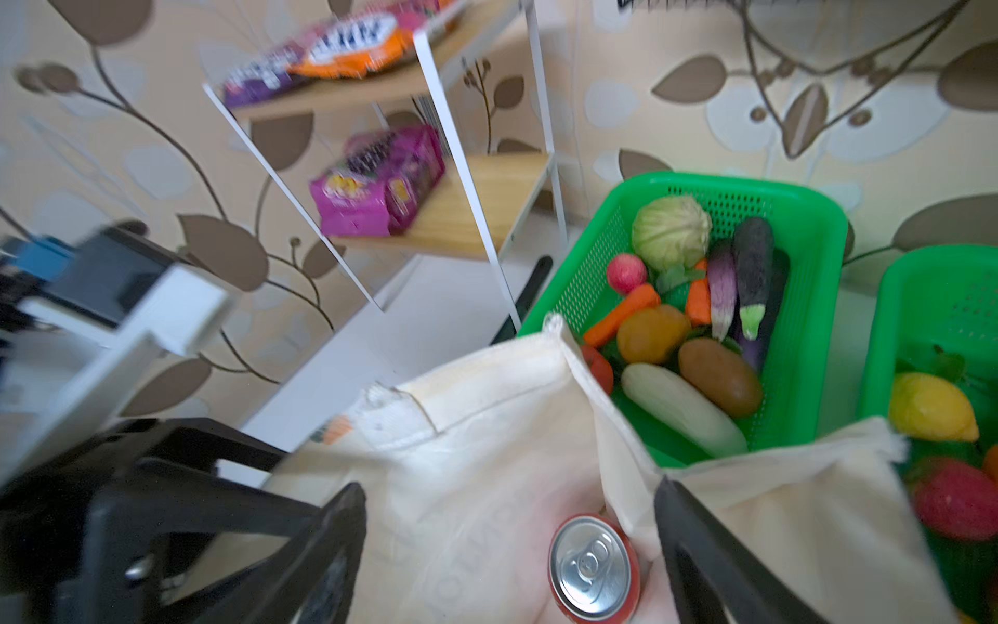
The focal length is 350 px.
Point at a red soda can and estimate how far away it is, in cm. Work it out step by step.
Pixel: (594, 567)
Opposite edges: (548, 569), (636, 569)
Size in the image = 636 − 548 = 88 px
Actual size ≈ 5.9 cm
Distance from the camera = focal length × actual size / size in the image = 350 × 5.9 / 88 = 23.5 cm
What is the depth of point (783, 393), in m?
0.307
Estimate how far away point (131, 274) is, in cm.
12.9
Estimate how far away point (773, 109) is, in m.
0.385
